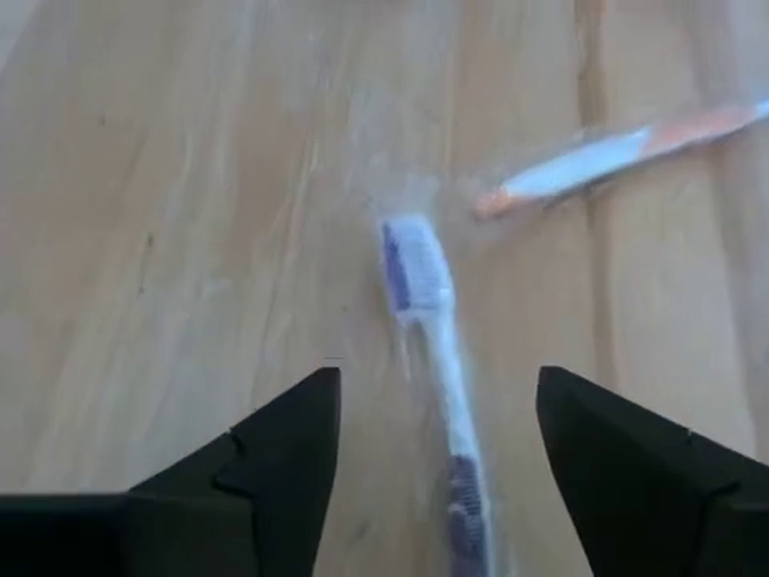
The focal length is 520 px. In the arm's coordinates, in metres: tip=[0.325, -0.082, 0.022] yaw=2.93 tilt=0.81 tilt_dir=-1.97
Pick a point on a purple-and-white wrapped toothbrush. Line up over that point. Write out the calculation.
Purple-and-white wrapped toothbrush: at (431, 347)
Going straight down, the gripper lands at: (406, 414)
Error right in the image ≈ 0.007 m
Error up in the image ≈ 0.018 m
Image right, in the arm's axes = (cos(yaw), sin(yaw)) = (cos(2.93), sin(2.93)) = (-0.978, 0.210)
Image up, in the arm's axes = (-sin(yaw), cos(yaw)) = (-0.210, -0.978)
Move = error right × image right + error up × image up = 0.007 × (-0.978, 0.210) + 0.018 × (-0.210, -0.978) = (-0.011, -0.016) m
New position = tip + move = (0.325, -0.082) + (-0.011, -0.016) = (0.314, -0.098) m
Length of the move = √((-0.011)² + (-0.016)²) = 0.019 m
Lined up before the move (within 0.02 m)? 0.019 < 0.02, so yes
